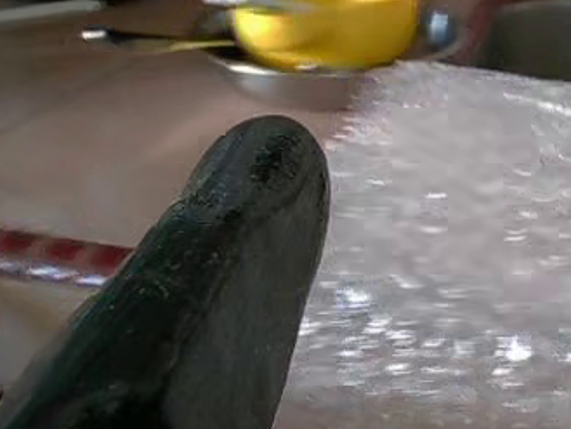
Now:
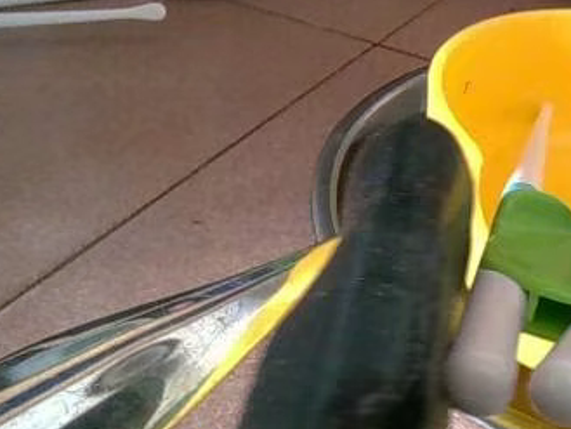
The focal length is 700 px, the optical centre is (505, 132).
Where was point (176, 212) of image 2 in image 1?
[125, 76]
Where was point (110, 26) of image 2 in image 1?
[65, 22]
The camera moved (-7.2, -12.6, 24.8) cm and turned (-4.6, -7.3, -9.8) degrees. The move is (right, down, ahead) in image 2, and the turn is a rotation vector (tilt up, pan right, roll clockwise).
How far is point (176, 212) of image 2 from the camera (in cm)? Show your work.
In image 1: (125, 76)
Lens distortion: small
Corrected for the turn = (125, 76) rotated by (4.6, 7.3, 9.8) degrees = (248, -30)
Parallax in y = -30 - 212 = -242 px
Pixels from centre = -30 - 132 = -162 px
Depth = (focal length × move down - pixels from centre × move ahead) / parallax = (700 × (-12.6) - (-162) × 24.8) / (-242) = (-8820 - (-4017.6)) / (-242) = -4802.4 / (-242) = 19.8 cm
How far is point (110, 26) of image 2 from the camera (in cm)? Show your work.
In image 1: (65, 22)
Lens distortion: small
Corrected for the turn = (65, 22) rotated by (4.6, 7.3, 9.8) degrees = (201, -90)
Parallax in y = -90 - 26 = -116 px
Pixels from centre = -90 - 132 = -222 px
Depth = (focal length × move down - pixels from centre × move ahead) / parallax = (700 × (-12.6) - (-222) × 24.8) / (-116) = (-8820 - (-5505.6)) / (-116) = -3314.4 / (-116) = 28.6 cm
